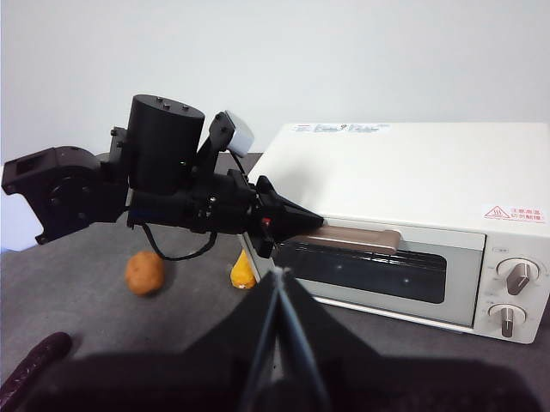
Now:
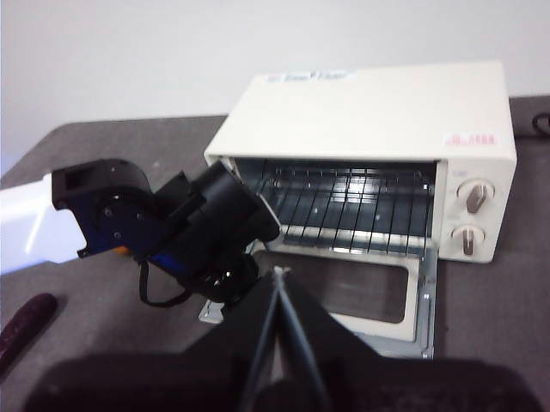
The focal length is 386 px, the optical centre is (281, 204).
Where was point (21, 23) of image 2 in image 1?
[67, 59]
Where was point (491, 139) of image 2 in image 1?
[538, 215]
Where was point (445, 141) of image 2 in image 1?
[484, 213]
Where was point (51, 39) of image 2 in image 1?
[94, 75]
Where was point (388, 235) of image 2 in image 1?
[418, 303]
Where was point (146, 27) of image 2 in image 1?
[184, 68]
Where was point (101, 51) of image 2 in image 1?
[140, 89]
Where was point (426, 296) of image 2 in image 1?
hidden
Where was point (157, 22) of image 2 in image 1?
[195, 65]
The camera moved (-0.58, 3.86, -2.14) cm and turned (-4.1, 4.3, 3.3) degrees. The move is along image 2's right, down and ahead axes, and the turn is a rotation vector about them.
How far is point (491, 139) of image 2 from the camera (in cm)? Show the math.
Same point in image 1: (538, 215)
Lens distortion: small
With the camera's turn undone = (538, 215) rotated by (4.1, -4.3, -3.3) degrees = (498, 174)
Parallax in y = 174 - 139 = 35 px
Pixels from centre = 174 - 204 = -30 px
Depth = (focal length * move down - pixels from centre * move ahead) / parallax = (386 * 3.86 - (-30) * (-2.14)) / 35 = (1489.96 - 64.2) / 35 = 1425.76 / 35 = 40.7 cm
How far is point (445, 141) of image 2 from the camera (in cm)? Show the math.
Same point in image 1: (484, 213)
Lens distortion: small
With the camera's turn undone = (484, 213) rotated by (4.1, -4.3, -3.3) degrees = (448, 175)
Parallax in y = 175 - 141 = 34 px
Pixels from centre = 175 - 204 = -29 px
Depth = (focal length * move down - pixels from centre * move ahead) / parallax = (386 * 3.86 - (-29) * (-2.14)) / 34 = (1489.96 - 62.06) / 34 = 1427.9 / 34 = 42.0 cm
